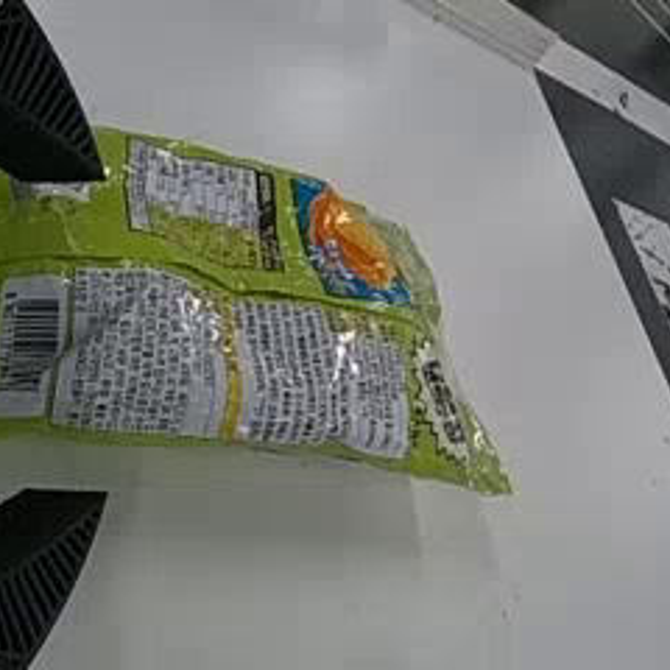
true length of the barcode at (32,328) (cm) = 2.7
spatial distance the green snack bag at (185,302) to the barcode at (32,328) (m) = 0.047
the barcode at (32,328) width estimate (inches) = 0.7
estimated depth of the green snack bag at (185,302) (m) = 0.203
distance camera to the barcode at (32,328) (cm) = 18.3
